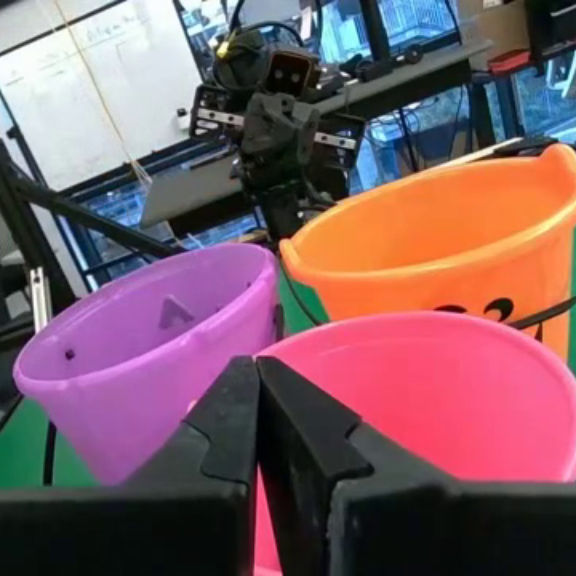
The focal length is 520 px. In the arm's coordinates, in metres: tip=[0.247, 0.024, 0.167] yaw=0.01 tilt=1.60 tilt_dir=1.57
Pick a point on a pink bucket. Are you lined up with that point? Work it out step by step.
Pink bucket: pixel (450, 381)
Going straight down, the gripper lands: below the picture
Error right in the picture ≈ 0.068 m
Error up in the picture ≈ 0.111 m
Picture right, in the arm's axes = (cos(yaw), sin(yaw)) = (cos(0.01), sin(0.01)) = (1.000, 0.010)
Picture up, in the arm's axes = (-sin(yaw), cos(yaw)) = (-0.010, 1.000)
Move = error right * picture right + error up * picture up = 0.068 * (1.000, 0.010) + 0.111 * (-0.010, 1.000) = (0.067, 0.112) m
Goal = tip + move = (0.247, 0.024) + (0.067, 0.112) = (0.314, 0.136) m
Length of the move = sqrt(0.067^2 + 0.112^2) = 0.131 m
Lined up (within 0.02 m)? 0.131 >= 0.02, so no
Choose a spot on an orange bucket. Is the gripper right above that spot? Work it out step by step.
Orange bucket: pixel (450, 242)
Going straight down, the gripper lands: below the picture
Error right in the picture ≈ 0.133 m
Error up in the picture ≈ 0.258 m
Picture right, in the arm's axes = (cos(yaw), sin(yaw)) = (cos(0.01), sin(0.01)) = (1.000, 0.010)
Picture up, in the arm's axes = (-sin(yaw), cos(yaw)) = (-0.010, 1.000)
Move = error right * picture right + error up * picture up = 0.133 * (1.000, 0.010) + 0.258 * (-0.010, 1.000) = (0.130, 0.259) m
Goal = tip + move = (0.247, 0.024) + (0.130, 0.259) = (0.377, 0.283) m
Length of the move = sqrt(0.130^2 + 0.259^2) = 0.290 m
Lined up (within 0.02 m)? 0.290 >= 0.02, so no
